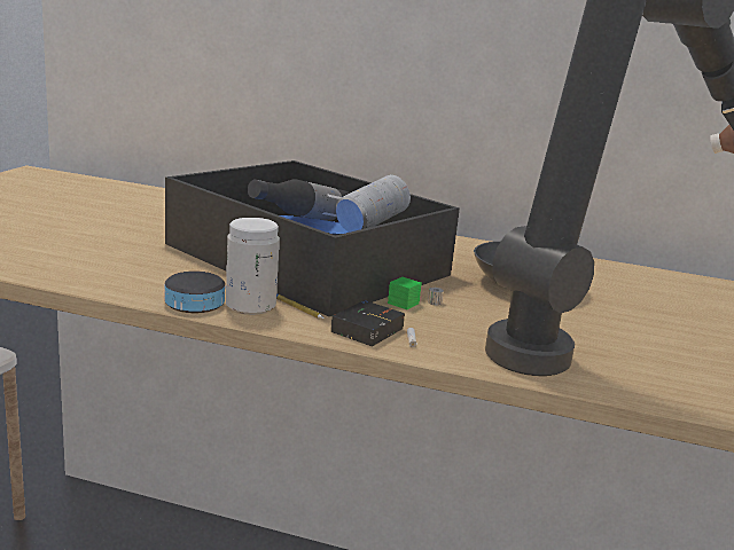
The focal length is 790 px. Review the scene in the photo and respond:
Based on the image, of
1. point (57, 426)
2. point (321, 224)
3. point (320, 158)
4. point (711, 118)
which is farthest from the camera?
point (57, 426)

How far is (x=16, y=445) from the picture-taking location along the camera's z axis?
195.1cm

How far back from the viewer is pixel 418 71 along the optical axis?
1.609 m

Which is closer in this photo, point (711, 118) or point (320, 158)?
point (711, 118)

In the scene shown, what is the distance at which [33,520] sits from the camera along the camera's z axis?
2.025 m

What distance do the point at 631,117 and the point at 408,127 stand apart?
44.0cm

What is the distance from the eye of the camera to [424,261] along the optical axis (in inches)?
50.61

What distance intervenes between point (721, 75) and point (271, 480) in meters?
1.431

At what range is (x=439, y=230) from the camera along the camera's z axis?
1.292m

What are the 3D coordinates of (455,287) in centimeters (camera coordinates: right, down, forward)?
(14.7, 2.0, 130.6)

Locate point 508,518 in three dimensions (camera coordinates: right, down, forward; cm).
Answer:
(33.5, 57.6, 186.9)

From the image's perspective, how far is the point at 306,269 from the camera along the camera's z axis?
3.781ft

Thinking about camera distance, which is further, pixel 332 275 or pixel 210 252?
pixel 210 252

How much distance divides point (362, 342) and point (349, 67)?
783mm

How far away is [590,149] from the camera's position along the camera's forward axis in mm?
955

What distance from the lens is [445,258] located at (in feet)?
4.361

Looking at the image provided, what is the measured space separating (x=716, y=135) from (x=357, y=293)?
627mm
